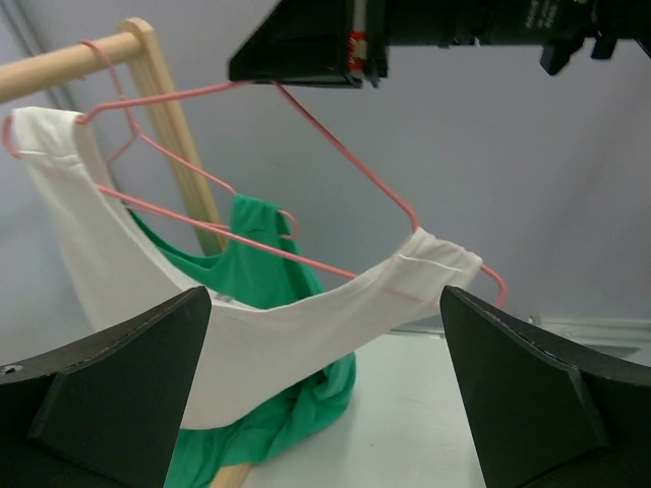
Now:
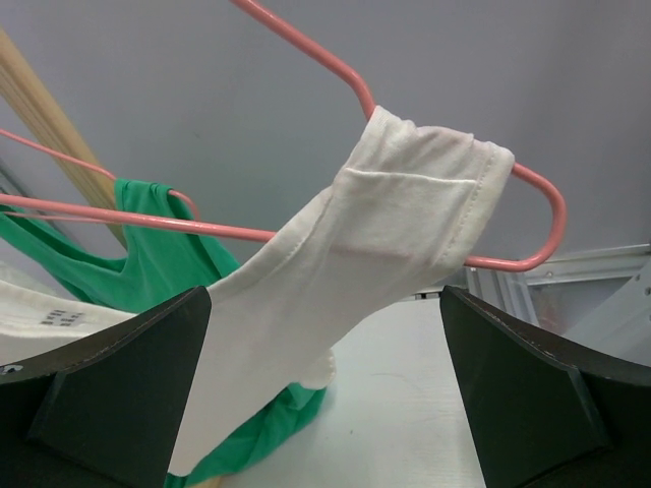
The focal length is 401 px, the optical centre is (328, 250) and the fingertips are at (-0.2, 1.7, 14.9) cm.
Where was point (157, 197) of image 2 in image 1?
[267, 213]
